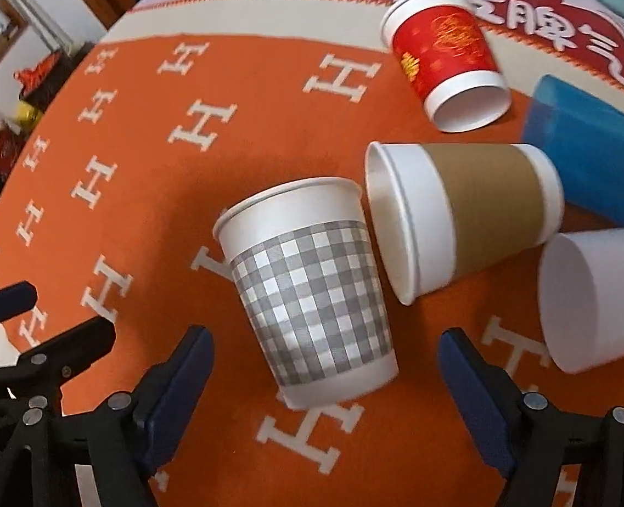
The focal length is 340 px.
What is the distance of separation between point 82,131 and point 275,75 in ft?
0.635

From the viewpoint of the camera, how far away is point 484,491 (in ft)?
0.374

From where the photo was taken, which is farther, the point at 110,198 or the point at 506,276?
the point at 110,198

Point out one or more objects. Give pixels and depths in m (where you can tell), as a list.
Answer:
- grey-checked paper cup (310,292)
- blue cup (601,160): 0.094 m
- brown-sleeved cup (463,214)
- red cup (448,58)
- white cup (612,298): 0.083 m

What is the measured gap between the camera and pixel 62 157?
0.243m

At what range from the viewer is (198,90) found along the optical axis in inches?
8.52

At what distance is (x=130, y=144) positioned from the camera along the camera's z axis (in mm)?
219

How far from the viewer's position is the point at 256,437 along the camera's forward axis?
146 millimetres

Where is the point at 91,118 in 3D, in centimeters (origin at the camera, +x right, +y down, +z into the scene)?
(-20.7, -12.4, 24.7)

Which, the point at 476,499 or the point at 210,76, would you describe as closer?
the point at 476,499

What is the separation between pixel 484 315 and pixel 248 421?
0.402 ft

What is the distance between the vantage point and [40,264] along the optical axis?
0.214 m

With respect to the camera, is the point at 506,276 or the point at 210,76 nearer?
the point at 506,276

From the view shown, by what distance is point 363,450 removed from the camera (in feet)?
0.440

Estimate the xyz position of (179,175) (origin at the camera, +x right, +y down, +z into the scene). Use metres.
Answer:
(-0.084, -0.048, 0.197)

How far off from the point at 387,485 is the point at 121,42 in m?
0.454

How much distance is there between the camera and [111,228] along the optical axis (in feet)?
0.659

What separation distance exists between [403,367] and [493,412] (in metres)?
0.072
